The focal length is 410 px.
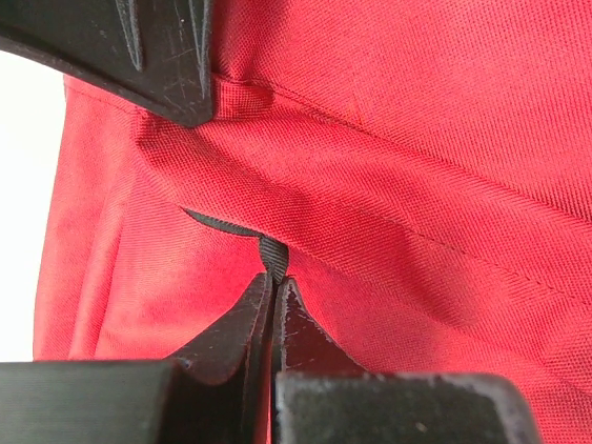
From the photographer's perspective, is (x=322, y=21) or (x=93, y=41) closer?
(x=93, y=41)

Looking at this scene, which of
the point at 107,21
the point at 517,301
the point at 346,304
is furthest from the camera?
the point at 346,304

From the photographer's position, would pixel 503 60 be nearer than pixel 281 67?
Yes

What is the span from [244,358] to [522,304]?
0.354ft

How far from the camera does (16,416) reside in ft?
0.10

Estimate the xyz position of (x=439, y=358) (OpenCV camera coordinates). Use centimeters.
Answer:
(5.6, 5.4, 16.0)

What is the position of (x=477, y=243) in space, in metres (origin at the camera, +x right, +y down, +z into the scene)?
(0.064, 0.008, 0.143)

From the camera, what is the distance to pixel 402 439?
31mm

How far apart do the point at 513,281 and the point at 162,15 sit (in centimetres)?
14.4

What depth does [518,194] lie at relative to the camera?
0.450 feet

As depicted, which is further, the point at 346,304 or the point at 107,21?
the point at 346,304

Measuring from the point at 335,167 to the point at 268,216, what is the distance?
0.03 metres

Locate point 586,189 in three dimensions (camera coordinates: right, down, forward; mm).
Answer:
(93, -10, 129)

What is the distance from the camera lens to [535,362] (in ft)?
0.48

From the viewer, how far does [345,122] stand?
154 millimetres

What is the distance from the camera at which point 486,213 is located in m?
0.14

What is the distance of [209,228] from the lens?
0.18m

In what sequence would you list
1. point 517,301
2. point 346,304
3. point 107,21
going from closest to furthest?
point 107,21, point 517,301, point 346,304

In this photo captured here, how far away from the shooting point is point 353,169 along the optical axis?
15.0 centimetres

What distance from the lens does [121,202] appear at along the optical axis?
0.659ft

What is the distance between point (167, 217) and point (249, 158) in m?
0.05

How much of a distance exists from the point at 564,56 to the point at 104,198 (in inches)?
8.14

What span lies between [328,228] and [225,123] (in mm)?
57
